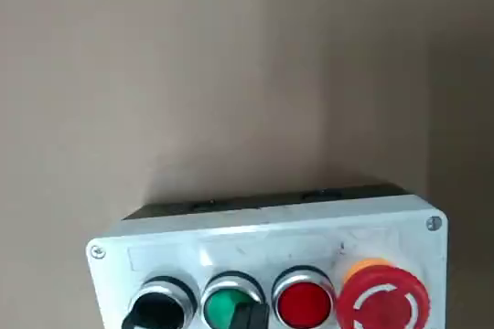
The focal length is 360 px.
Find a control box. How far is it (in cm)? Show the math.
Position in the image: (347, 262)
Endpoints: (96, 293), (445, 261)
Apparent size = √((445 − 96)² + (293 − 261)²) = 350 px
True size ≈ 16.7 cm
Distance from the camera = focal length × true size ÷ apparent size = 360 × 16.7 ÷ 350 = 17.2 cm
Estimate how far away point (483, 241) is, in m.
0.23
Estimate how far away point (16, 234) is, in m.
0.24
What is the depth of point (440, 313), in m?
0.17
